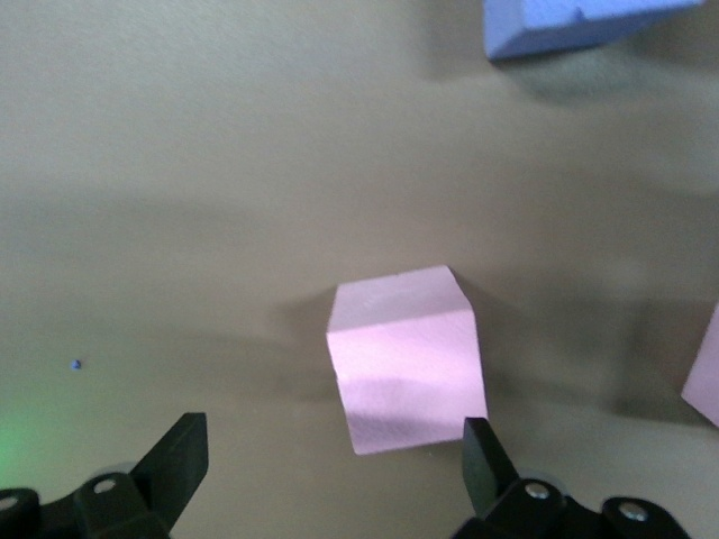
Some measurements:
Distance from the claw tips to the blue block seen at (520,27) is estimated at 16.1 centimetres.
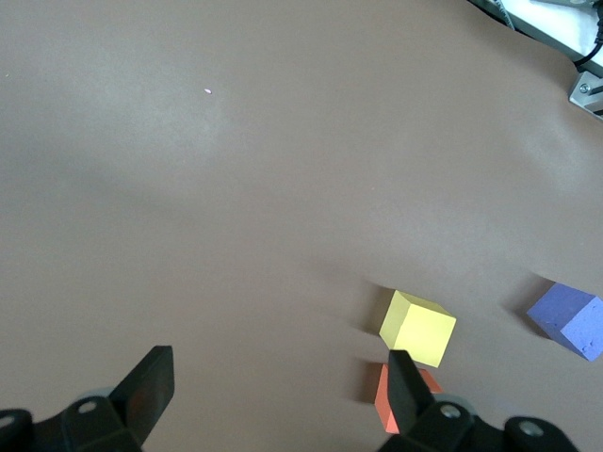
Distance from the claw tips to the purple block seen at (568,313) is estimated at 43.4 centimetres.
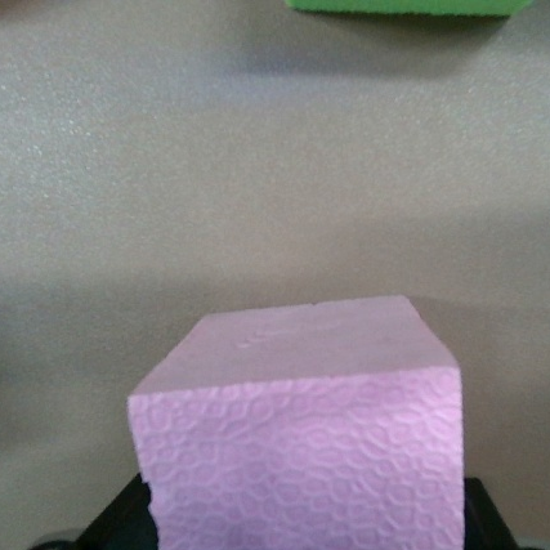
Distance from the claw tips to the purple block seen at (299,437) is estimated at 8.5 centimetres.
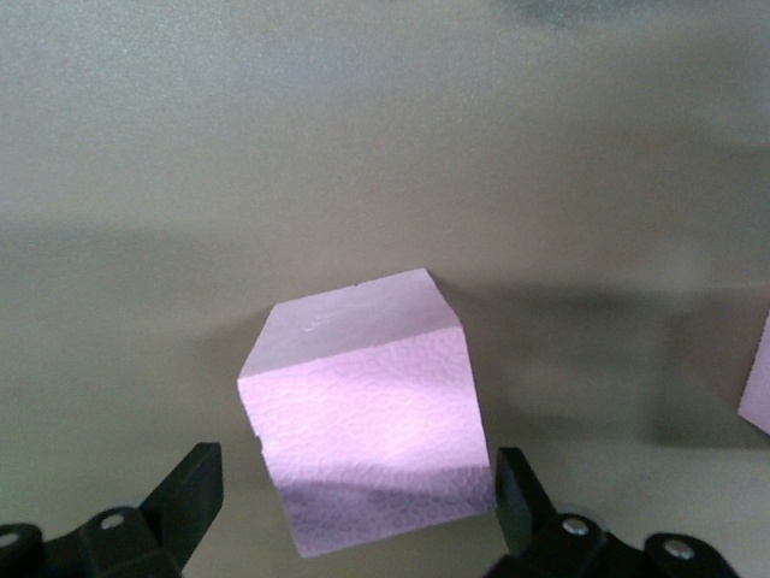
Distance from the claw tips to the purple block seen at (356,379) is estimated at 6.2 centimetres.
